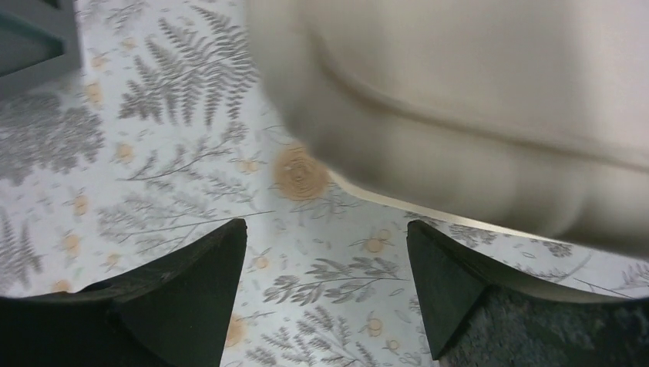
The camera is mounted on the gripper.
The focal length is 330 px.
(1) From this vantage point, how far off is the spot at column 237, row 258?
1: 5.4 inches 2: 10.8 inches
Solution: 1
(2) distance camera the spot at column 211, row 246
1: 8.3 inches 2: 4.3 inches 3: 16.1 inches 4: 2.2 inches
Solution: 2
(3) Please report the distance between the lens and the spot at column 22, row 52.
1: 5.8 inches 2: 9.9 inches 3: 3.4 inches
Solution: 2
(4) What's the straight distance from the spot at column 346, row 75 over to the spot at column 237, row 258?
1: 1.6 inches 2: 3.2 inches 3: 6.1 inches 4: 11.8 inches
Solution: 3
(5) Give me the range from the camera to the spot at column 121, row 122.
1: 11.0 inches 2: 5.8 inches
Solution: 1
